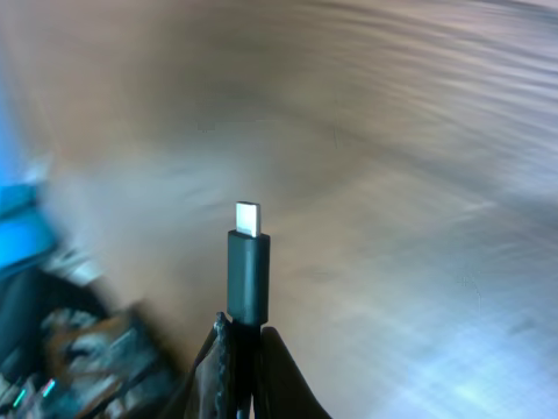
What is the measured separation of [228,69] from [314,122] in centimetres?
9.1

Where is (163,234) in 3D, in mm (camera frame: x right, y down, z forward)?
(-121, 26, 388)

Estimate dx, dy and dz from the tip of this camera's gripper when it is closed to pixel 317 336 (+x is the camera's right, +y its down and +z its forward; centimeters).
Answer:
(3.2, 5.1, 16.0)

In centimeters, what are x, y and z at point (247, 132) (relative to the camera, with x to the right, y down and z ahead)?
(-2.4, -5.6, 27.1)

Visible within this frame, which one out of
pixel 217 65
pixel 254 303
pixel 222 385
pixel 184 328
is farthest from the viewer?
pixel 184 328

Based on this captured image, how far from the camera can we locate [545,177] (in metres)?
0.15

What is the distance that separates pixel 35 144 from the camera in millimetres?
669

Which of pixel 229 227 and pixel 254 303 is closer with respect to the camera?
pixel 254 303

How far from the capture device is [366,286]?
221 mm

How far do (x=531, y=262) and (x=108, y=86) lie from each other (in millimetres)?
435

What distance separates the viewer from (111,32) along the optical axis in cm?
39.9

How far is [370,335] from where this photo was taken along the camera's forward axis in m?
0.23

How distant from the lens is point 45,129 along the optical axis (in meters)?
0.64

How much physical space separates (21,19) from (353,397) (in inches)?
28.28

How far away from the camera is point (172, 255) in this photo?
0.38 metres

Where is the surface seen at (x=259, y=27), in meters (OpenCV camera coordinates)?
(-0.013, -0.120, 0.247)

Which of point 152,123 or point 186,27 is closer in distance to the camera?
point 186,27

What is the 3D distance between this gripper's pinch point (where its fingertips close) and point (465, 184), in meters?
0.13

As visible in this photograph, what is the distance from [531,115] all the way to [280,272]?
173 millimetres

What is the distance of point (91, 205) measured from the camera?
0.54 metres

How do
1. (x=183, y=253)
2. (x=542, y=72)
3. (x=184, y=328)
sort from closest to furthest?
(x=542, y=72)
(x=183, y=253)
(x=184, y=328)

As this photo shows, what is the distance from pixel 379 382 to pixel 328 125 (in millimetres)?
154

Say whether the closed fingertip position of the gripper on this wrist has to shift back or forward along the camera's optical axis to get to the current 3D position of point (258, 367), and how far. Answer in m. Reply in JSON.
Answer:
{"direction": "back", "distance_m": 0.020}

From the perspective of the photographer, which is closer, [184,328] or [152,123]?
[152,123]

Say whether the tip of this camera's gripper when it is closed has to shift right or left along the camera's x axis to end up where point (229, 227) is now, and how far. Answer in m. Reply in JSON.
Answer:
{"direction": "left", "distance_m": 0.034}

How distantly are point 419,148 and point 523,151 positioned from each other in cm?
4.3

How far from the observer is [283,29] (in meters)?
0.23
